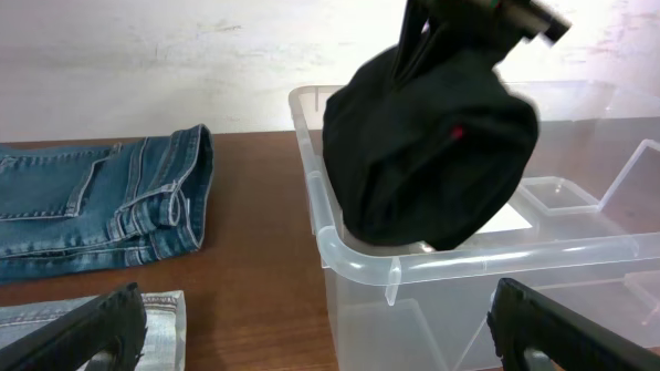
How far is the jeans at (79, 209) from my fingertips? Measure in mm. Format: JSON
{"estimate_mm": 341}

